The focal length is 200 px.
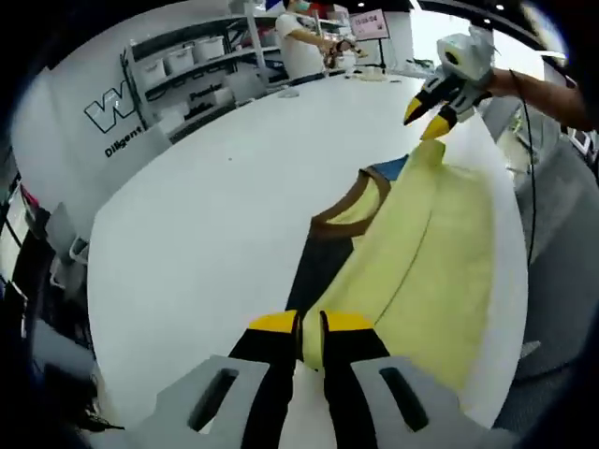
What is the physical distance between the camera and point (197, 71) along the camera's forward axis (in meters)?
1.683

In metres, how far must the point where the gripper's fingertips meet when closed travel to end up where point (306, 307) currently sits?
0.049

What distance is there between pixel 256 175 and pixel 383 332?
30.8 centimetres

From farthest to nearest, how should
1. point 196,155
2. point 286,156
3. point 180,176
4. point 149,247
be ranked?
point 196,155, point 180,176, point 286,156, point 149,247

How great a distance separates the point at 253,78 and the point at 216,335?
2484mm

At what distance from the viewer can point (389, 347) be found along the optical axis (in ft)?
0.420

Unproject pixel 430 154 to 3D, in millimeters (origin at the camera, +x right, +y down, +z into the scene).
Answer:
(198, -108, 249)

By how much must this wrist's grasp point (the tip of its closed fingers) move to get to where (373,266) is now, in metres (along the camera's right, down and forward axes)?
(0.069, -0.011, 0.053)

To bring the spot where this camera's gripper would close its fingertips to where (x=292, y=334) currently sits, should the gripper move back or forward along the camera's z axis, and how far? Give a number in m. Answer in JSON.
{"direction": "back", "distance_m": 0.043}

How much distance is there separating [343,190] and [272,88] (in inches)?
91.25

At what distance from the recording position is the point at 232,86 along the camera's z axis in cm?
166.1

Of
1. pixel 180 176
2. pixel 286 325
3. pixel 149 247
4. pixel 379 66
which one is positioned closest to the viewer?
pixel 286 325

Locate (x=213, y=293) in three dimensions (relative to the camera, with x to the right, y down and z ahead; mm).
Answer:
(-99, 76, 194)

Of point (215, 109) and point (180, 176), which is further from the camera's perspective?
point (215, 109)

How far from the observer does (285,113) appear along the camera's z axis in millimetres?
607

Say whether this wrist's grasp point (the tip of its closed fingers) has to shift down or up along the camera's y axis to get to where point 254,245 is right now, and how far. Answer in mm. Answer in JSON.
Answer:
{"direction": "up", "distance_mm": 25}

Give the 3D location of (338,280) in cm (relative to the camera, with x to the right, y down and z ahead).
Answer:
(3.0, 4.9, 16.9)

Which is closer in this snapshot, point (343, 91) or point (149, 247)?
point (149, 247)

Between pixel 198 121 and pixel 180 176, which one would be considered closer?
pixel 180 176

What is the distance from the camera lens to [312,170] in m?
0.318

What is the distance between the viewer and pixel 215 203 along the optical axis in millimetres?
307

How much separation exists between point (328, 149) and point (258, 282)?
0.278 meters

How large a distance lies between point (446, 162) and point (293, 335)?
0.370 meters

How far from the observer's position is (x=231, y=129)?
0.610 meters

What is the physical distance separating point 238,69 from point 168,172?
2.743 m

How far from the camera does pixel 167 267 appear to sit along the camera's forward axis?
230mm

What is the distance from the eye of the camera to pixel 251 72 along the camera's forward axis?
5.761ft
